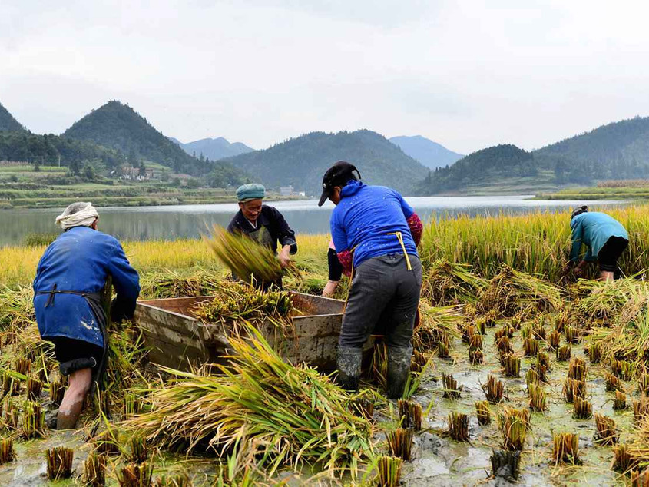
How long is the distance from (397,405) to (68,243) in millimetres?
2760

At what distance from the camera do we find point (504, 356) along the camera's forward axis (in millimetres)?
5134

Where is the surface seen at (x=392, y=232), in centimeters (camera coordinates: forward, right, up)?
(409, 52, 8)

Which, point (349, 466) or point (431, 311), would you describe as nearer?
point (349, 466)

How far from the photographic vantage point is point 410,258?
4129mm

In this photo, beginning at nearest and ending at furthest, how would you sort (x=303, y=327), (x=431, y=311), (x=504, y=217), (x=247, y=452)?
1. (x=247, y=452)
2. (x=303, y=327)
3. (x=431, y=311)
4. (x=504, y=217)

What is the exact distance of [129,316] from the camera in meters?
4.54

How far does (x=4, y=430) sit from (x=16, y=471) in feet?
2.26

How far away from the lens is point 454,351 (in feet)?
18.3

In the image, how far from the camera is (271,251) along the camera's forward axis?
16.8ft

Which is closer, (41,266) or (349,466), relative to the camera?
(349,466)

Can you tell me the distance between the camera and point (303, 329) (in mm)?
4079

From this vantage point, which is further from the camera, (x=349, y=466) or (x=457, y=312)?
(x=457, y=312)

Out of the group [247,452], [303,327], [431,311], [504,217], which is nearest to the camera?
[247,452]

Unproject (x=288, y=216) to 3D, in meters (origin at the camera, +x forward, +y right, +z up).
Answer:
(61.65, -4.08, 3.10)

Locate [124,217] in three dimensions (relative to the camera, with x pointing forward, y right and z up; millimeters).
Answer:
(46852, -17100, 2204)

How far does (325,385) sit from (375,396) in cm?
79

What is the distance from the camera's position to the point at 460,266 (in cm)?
808

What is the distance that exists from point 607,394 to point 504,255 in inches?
164

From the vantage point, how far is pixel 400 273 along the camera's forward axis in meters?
3.96

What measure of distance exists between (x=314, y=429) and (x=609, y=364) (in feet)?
10.7

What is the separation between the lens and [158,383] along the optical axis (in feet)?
13.8

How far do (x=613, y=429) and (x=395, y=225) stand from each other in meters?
1.98
